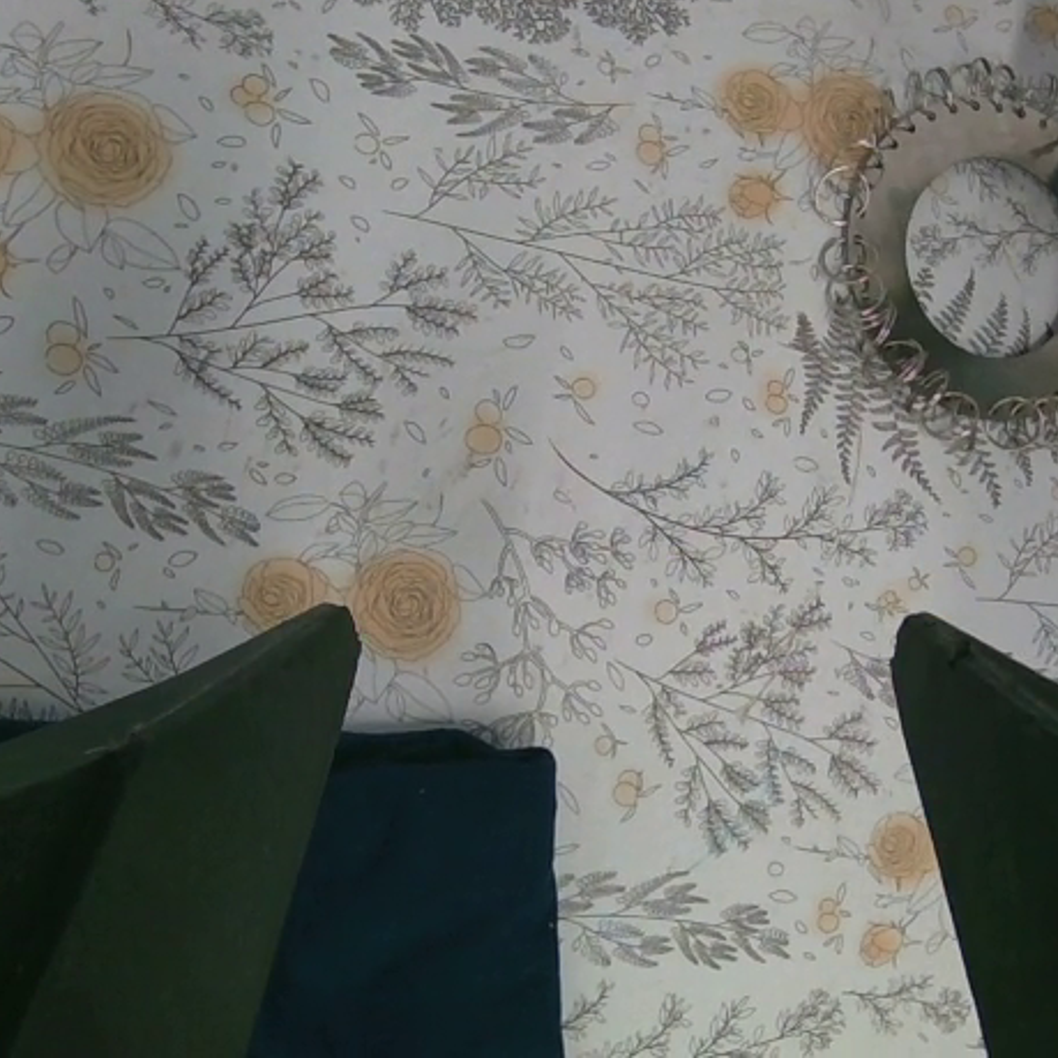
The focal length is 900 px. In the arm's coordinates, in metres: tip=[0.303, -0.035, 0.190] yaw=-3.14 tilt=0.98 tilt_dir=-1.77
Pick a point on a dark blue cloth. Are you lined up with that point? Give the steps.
Dark blue cloth: at (416, 953)
Spot straight below the gripper: (476, 604)
Error right in the image ~ -0.022 m
Error up in the image ~ -0.109 m
Image right, in the arm's axes = (cos(yaw), sin(yaw)) = (cos(-3.14), sin(-3.14)) = (-1.000, -0.002)
Image up, in the arm's axes = (-sin(yaw), cos(yaw)) = (0.002, -1.000)
Move = error right * image right + error up * image up = -0.022 * (-1.000, -0.002) + (-0.109) * (0.002, -1.000) = (0.022, 0.109) m
New position = tip + move = (0.303, -0.035) + (0.022, 0.109) = (0.325, 0.074) m
Distance to move = sqrt(0.022**2 + 0.109**2) = 0.111 m
Lined up (within 0.02 m)? 0.111 >= 0.02, so no
